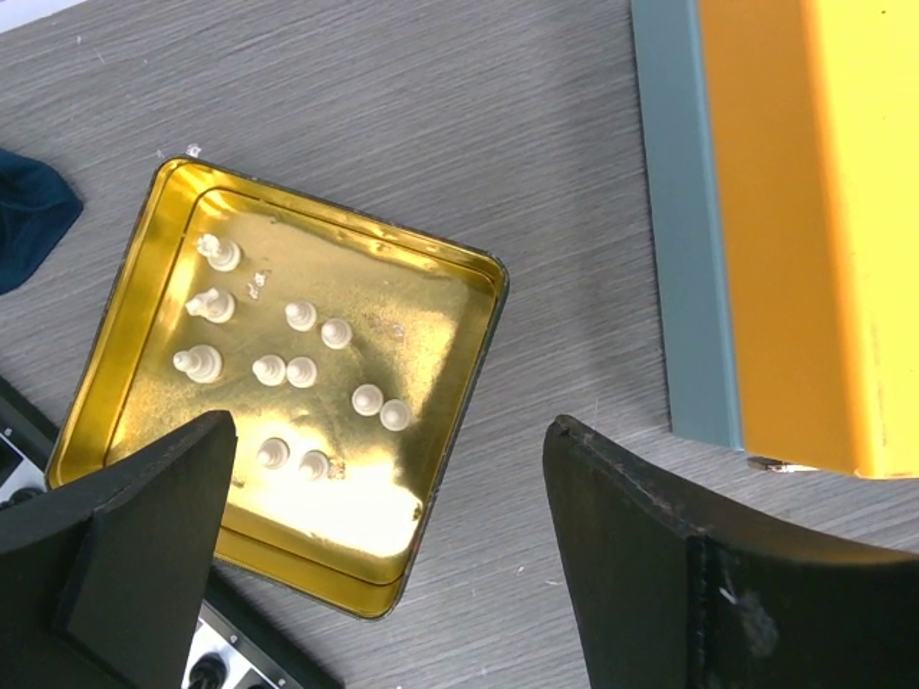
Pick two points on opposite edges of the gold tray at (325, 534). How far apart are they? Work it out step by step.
Actual span ≈ 17.8 cm
Edge pixels: (103, 320), (452, 445)
Span in pixels = sqrt((452 - 103)^2 + (445 - 320)^2) = 371 px
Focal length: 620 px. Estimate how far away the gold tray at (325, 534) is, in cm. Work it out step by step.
Depth = focal length * actual span / span in pixels = 620 * 17.8 / 371 = 29.7 cm
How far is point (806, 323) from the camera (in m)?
0.188
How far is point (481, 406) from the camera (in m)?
0.321
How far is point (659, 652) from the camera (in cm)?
8.4
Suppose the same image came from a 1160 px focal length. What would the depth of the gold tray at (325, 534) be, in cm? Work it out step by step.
Depth = focal length * actual span / span in pixels = 1160 * 17.8 / 371 = 55.7 cm
